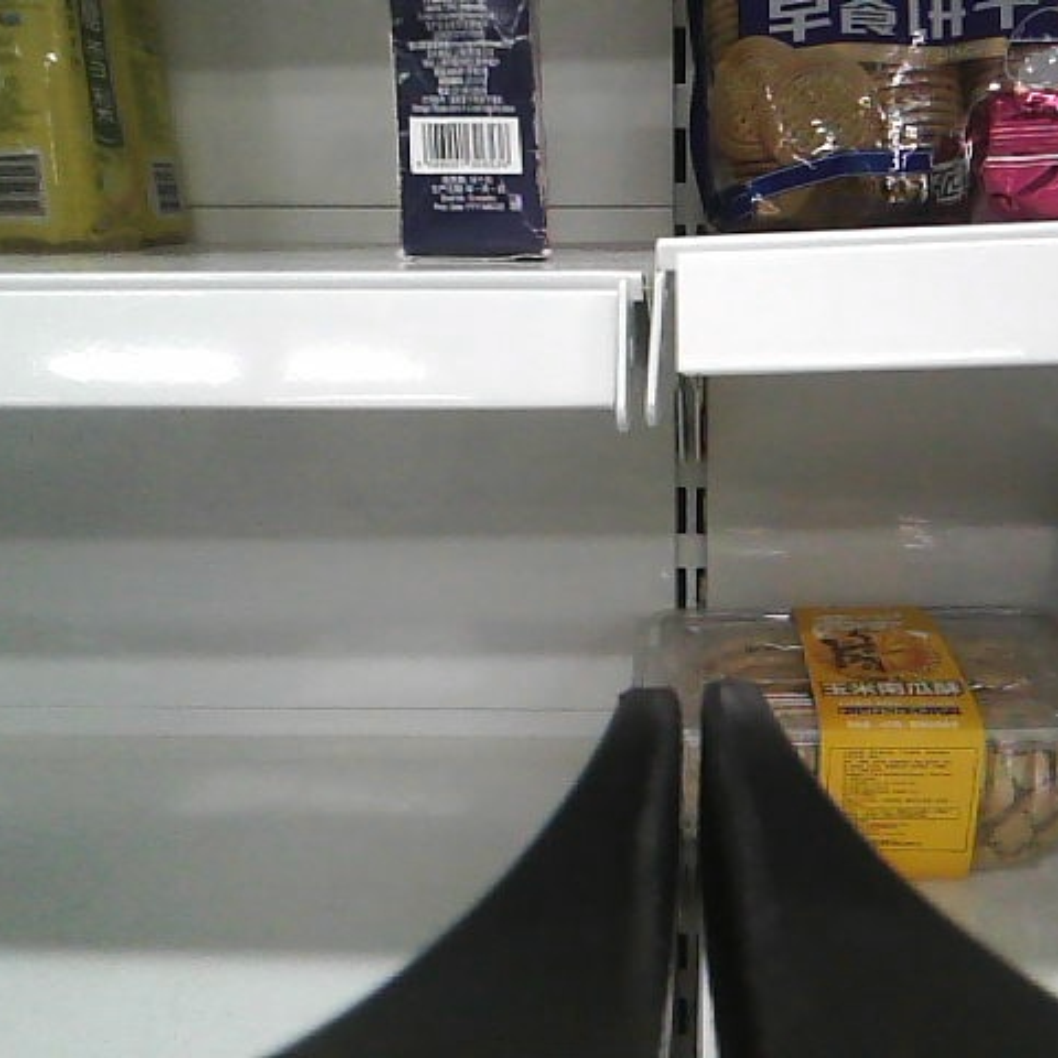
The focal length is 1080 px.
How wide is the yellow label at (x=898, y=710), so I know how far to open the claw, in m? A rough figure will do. 0.07 m
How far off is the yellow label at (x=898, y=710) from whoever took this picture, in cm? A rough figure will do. 50 cm
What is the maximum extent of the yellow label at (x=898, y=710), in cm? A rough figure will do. 15 cm
